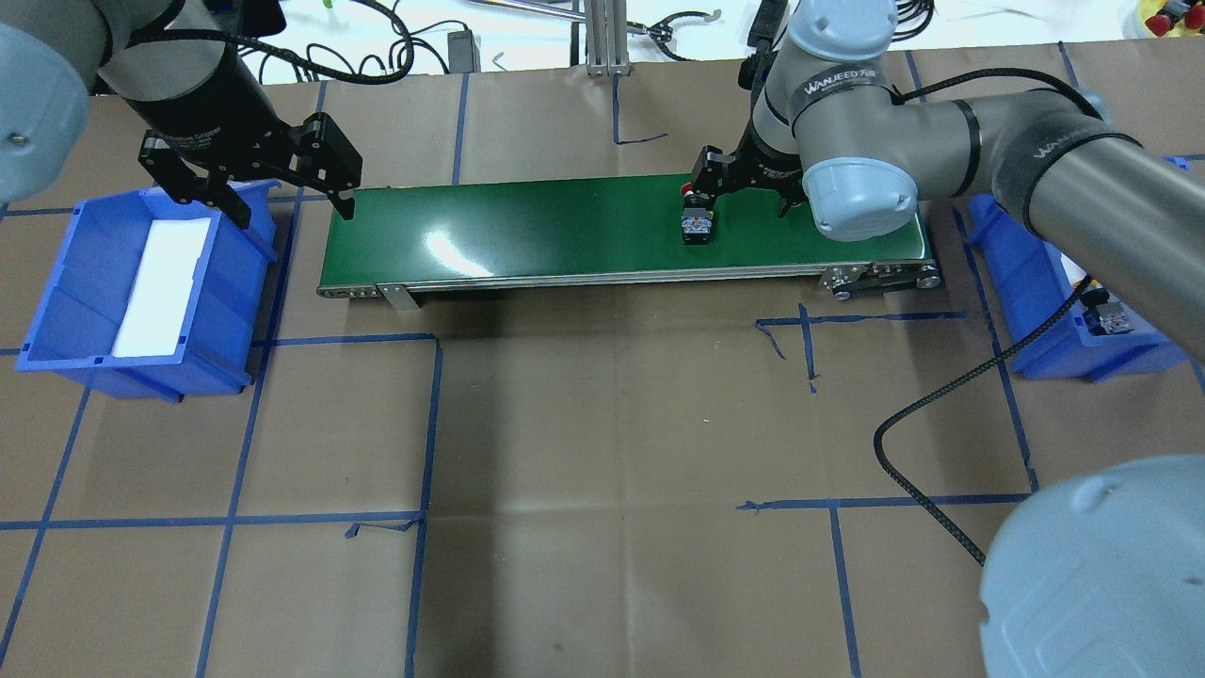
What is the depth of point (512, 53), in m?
1.217
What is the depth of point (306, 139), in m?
0.486
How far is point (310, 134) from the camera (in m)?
0.477
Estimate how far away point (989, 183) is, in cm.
49.4
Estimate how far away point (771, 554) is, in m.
0.758
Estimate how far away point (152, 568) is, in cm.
78.9
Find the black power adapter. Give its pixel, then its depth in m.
(463, 50), 1.212 m
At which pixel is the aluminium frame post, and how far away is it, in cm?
(605, 21), 97.5 cm
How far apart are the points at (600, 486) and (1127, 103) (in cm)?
97.9
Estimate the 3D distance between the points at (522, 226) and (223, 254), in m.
0.384
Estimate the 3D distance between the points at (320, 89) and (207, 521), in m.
0.700
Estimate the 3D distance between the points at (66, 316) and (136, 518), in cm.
26.6
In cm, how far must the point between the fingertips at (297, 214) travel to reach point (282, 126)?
10.5
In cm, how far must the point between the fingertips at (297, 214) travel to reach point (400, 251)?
29.8
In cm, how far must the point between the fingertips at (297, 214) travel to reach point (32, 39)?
30.1
